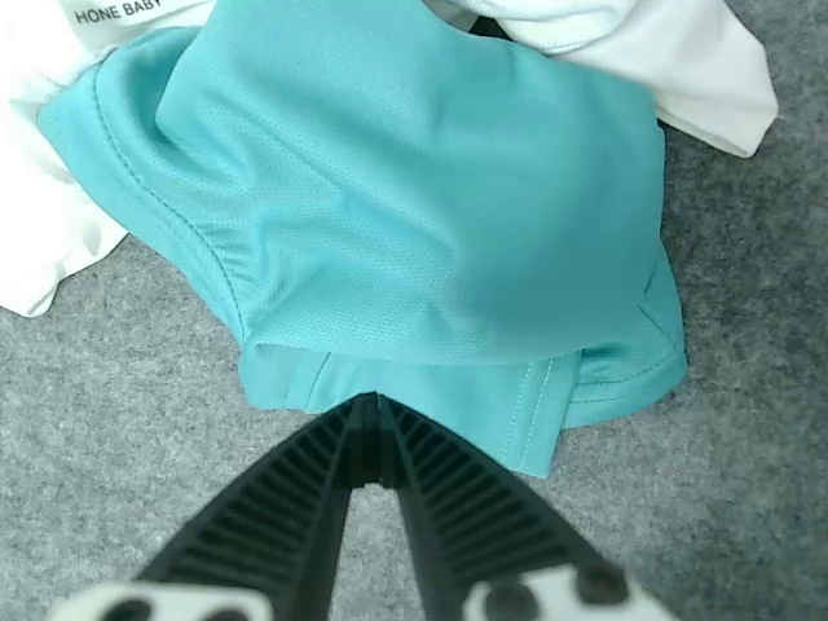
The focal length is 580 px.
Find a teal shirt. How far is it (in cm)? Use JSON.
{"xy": [415, 208], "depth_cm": 15.6}
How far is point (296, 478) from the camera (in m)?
0.099
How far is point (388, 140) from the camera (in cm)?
15.8
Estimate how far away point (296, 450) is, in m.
0.107
